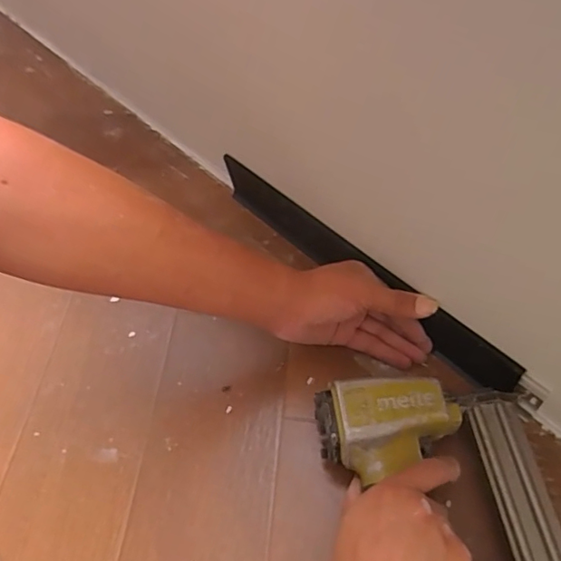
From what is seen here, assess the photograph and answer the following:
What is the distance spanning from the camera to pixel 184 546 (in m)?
0.40

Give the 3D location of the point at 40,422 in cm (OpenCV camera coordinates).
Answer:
(-22.7, 13.9, 49.4)

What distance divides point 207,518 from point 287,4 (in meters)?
0.52

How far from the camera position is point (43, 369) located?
1.751ft

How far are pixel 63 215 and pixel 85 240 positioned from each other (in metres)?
0.02

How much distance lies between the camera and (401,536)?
1.009ft

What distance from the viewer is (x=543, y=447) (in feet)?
1.34

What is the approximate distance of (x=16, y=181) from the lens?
1.048 feet

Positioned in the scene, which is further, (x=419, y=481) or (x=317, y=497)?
(x=317, y=497)

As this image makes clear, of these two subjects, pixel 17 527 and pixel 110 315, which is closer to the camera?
pixel 17 527

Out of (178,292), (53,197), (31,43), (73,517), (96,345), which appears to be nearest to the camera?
(53,197)

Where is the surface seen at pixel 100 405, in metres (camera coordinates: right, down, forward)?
(-0.172, 0.124, 0.497)

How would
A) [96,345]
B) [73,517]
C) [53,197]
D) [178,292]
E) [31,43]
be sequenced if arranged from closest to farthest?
[53,197] < [178,292] < [73,517] < [96,345] < [31,43]

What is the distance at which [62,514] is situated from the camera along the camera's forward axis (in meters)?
0.43

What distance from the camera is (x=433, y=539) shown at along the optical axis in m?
0.30

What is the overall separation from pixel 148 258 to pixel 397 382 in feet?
0.70

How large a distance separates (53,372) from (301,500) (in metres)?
0.29

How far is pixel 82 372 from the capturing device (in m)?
0.52

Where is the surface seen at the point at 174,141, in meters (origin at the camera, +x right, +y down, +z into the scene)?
(-0.139, -0.182, 0.724)

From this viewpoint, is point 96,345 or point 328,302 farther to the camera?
point 96,345

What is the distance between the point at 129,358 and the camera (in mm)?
529

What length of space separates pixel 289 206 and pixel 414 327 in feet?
0.62

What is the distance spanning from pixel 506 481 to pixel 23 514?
1.334ft
